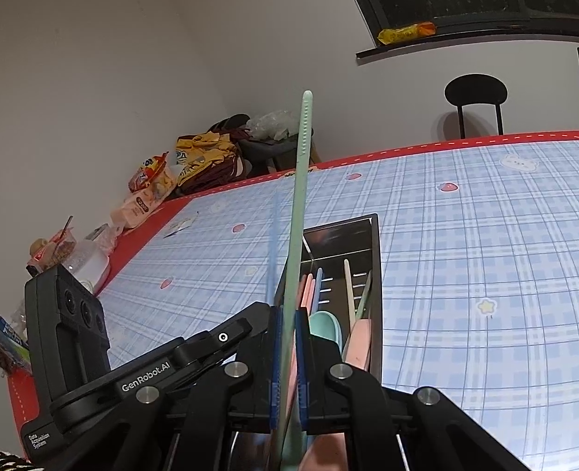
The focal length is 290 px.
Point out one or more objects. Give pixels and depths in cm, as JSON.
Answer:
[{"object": "metal tray", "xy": [374, 257], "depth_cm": 24.7}]

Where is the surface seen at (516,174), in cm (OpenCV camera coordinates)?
(32.6, -9.0, 30.8)

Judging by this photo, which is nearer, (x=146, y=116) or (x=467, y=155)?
(x=467, y=155)

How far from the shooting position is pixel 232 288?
14.45 inches

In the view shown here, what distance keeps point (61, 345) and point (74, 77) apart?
1.147 m

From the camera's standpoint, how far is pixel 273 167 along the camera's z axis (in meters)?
1.265

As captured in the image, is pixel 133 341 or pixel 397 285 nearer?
pixel 397 285

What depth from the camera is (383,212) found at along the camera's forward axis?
37.3 cm

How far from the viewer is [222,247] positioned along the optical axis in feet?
1.564

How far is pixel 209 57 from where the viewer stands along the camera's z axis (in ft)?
4.138

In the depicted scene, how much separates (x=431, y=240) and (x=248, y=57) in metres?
1.317

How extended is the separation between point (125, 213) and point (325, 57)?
3.385 ft

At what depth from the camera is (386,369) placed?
196mm

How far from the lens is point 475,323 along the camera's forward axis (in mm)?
189

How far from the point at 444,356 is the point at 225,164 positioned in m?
0.966

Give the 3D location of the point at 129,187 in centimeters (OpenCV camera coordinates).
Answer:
(-60.4, -18.4, 95.2)

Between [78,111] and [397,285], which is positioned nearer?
[397,285]

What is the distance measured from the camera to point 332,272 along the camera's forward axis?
1.037 ft
